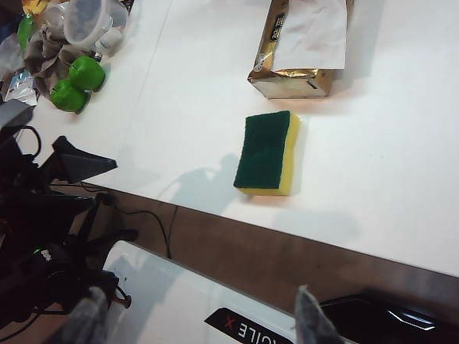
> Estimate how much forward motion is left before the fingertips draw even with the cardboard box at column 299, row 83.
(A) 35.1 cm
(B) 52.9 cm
A
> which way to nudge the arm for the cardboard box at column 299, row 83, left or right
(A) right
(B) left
A
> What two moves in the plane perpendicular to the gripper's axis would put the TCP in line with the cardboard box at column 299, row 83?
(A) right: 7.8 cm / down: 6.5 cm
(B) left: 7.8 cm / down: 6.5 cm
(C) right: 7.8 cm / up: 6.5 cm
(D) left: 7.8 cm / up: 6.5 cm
A
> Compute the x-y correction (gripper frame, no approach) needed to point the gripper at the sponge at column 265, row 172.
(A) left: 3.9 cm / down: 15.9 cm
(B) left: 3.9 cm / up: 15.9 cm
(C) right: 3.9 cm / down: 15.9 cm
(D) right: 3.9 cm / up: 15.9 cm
C
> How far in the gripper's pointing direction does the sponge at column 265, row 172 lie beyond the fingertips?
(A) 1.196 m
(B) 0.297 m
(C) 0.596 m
B
